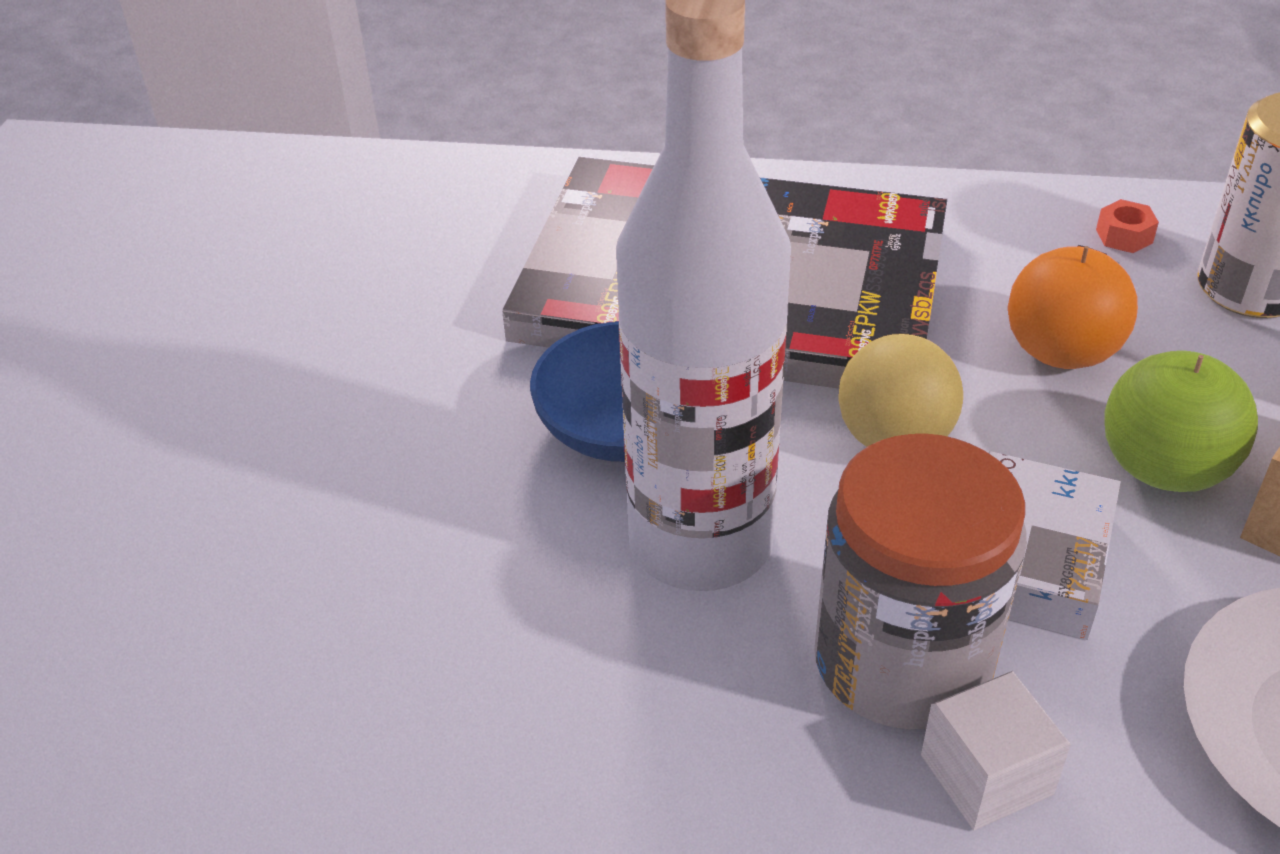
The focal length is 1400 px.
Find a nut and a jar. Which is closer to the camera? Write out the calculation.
Nut: at (1127, 226), depth ~ 89.3 cm
Jar: at (917, 575), depth ~ 57.0 cm
Comparison: 57.0 < 89.3
Answer: jar
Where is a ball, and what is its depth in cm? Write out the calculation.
Pixel: (900, 390)
Endpoints: (839, 396), (960, 379)
Size in the image = sqrt((960 - 839)**2 + (396 - 379)**2) = 122 px
Physical size ~ 6.4 cm
Depth = focal length * physical size / size in the image = 1400 * 6.4 / 122 = 73.4 cm
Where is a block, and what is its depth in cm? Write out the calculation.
Pixel: (994, 749)
Endpoints: (957, 694), (1033, 803)
Size in the image = sqrt((1033 - 957)**2 + (803 - 694)**2) = 133 px
Physical size ~ 5.9 cm
Depth = focal length * physical size / size in the image = 1400 * 5.9 / 133 = 62.1 cm
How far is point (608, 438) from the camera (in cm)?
78.3
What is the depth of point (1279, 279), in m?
0.825
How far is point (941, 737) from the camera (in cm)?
60.6
